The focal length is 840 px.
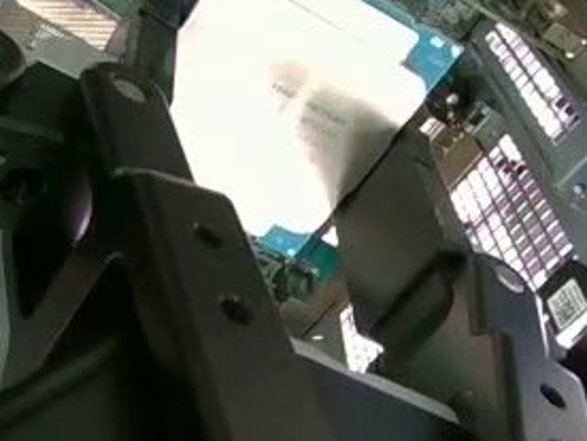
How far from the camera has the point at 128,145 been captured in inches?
3.90

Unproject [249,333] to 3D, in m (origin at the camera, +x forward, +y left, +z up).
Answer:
(0.080, 0.004, -0.010)

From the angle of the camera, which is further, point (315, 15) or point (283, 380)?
point (315, 15)

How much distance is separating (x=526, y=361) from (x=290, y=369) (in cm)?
3.7

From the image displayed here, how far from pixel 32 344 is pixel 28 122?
28 millimetres

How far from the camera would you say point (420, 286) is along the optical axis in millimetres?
133

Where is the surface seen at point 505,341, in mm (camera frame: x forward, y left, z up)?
(106, -25, -15)

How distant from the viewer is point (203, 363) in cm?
7.3

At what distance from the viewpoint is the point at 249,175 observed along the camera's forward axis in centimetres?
15.3

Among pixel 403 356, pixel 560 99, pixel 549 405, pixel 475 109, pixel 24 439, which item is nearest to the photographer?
pixel 24 439

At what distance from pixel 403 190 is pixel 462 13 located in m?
0.220

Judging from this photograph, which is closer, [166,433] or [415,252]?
[166,433]

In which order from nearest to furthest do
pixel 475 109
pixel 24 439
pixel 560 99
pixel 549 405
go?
pixel 24 439 → pixel 549 405 → pixel 560 99 → pixel 475 109

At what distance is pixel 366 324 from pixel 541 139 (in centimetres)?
16.2

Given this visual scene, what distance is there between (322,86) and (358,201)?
0.078 ft

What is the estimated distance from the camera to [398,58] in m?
0.150

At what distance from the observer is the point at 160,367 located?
0.076 meters

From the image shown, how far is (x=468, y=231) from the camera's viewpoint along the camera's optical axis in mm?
329

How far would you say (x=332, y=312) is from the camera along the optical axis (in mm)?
389

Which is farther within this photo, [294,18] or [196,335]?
[294,18]

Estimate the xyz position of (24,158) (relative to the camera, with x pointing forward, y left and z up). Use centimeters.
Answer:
(10.4, 3.4, 0.8)

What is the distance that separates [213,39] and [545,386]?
2.91 inches

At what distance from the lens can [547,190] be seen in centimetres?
29.7
